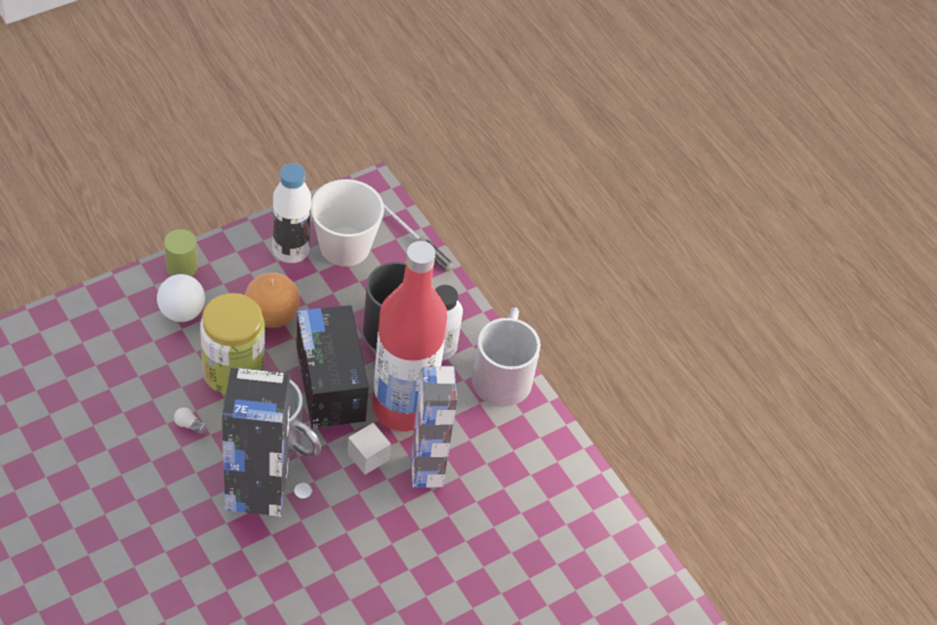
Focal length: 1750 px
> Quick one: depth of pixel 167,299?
2.13 m
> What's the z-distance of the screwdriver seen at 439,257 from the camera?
2.25 m
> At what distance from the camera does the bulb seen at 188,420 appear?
2.06 m
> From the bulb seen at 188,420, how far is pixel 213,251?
0.27 m
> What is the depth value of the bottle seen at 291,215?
2.16 m
